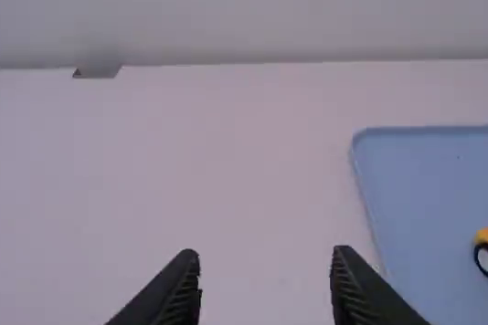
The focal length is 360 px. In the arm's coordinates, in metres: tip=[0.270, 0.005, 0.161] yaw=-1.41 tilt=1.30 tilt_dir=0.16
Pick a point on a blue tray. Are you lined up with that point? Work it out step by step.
Blue tray: at (438, 183)
Going straight down, the gripper lands: below the image
Gap right in the image ≈ 0.177 m
Gap up in the image ≈ 0.198 m
Image right, in the arm's axes = (cos(yaw), sin(yaw)) = (cos(-1.41), sin(-1.41)) = (0.160, -0.987)
Image up, in the arm's axes = (-sin(yaw), cos(yaw)) = (0.987, 0.160)
Move = gap right × image right + gap up × image up = 0.177 × (0.160, -0.987) + 0.198 × (0.987, 0.160) = (0.224, -0.143) m
New position = tip + move = (0.270, 0.005) + (0.224, -0.143) = (0.494, -0.138) m
Distance to move = √(0.224² + (-0.143)²) = 0.266 m
Lined up (within 0.02 m)? 0.266 ≥ 0.02, so no
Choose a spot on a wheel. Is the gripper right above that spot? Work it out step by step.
Wheel: at (486, 258)
Going straight down, the gripper lands: below the image
Gap right in the image ≈ 0.178 m
Gap up in the image ≈ 0.104 m
Image right, in the arm's axes = (cos(yaw), sin(yaw)) = (cos(-1.41), sin(-1.41)) = (0.160, -0.987)
Image up, in the arm's axes = (-sin(yaw), cos(yaw)) = (0.987, 0.160)
Move = gap right × image right + gap up × image up = 0.178 × (0.160, -0.987) + 0.104 × (0.987, 0.160) = (0.131, -0.159) m
New position = tip + move = (0.270, 0.005) + (0.131, -0.159) = (0.401, -0.154) m
Distance to move = √(0.131² + (-0.159)²) = 0.206 m
Lined up (within 0.02 m)? 0.206 ≥ 0.02, so no
